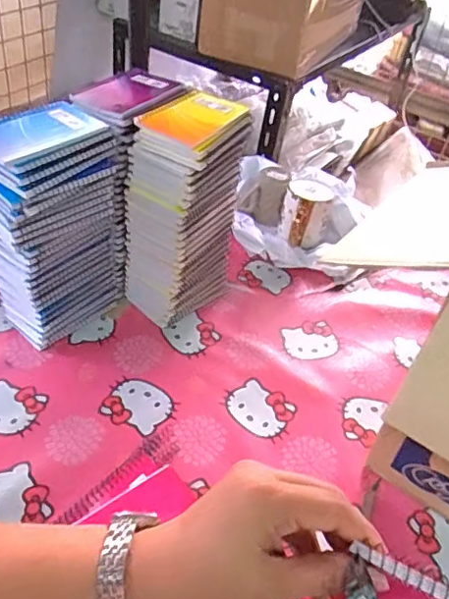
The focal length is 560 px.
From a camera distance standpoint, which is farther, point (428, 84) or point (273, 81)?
point (428, 84)

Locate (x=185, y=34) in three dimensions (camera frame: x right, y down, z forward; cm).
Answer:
(-8.3, -55.6, 115.7)

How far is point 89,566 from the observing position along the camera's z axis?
0.297 m

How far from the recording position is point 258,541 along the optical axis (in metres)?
0.280

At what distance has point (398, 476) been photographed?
0.625 metres

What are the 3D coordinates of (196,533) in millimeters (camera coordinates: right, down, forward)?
(-14, 121, 291)

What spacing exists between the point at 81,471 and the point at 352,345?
40.3cm

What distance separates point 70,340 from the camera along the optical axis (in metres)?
0.747

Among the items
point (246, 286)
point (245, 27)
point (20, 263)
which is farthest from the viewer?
point (245, 27)

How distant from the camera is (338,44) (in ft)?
4.015

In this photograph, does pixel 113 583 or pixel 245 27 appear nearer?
pixel 113 583

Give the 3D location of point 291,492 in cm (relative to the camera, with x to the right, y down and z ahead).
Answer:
(3.4, 9.8, 28.8)

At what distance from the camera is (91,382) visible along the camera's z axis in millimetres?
697

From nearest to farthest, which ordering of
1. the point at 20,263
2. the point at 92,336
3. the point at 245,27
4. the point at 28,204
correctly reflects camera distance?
the point at 28,204, the point at 20,263, the point at 92,336, the point at 245,27

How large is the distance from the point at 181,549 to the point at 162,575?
0.017m

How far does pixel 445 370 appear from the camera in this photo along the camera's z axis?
1.507ft

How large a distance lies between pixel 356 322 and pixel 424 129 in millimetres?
1267

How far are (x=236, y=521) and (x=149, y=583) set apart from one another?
5.8 cm

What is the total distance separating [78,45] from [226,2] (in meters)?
0.386

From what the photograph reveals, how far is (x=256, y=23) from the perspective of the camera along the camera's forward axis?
1.048 metres

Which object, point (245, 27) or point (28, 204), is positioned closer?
point (28, 204)

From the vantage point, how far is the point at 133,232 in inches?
28.49

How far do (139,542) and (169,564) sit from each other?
23mm
